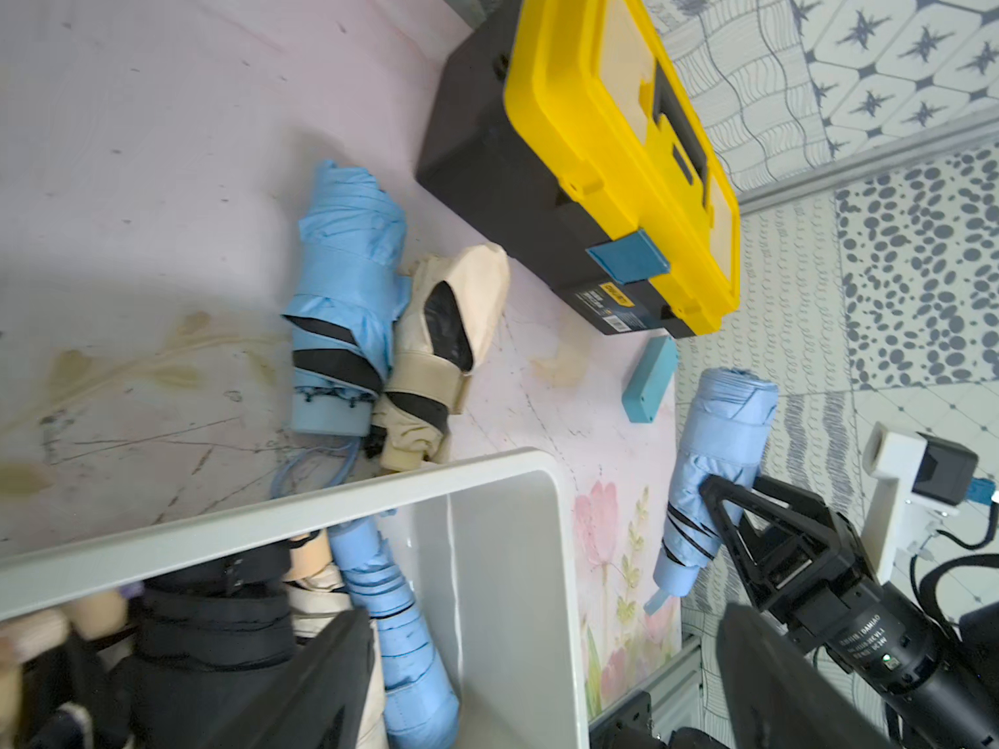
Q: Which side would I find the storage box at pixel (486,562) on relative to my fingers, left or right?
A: Left
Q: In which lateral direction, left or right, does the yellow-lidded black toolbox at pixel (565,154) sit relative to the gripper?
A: Right
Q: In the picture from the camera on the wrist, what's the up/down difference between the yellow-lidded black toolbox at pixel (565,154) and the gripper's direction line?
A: Up: 8.2 centimetres
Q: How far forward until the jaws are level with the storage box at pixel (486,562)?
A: ~16.9 centimetres
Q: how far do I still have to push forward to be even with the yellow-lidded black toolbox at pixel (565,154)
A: ~28.8 centimetres
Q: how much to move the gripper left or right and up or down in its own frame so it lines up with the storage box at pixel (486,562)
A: Left: 4.3 centimetres, then down: 16.4 centimetres
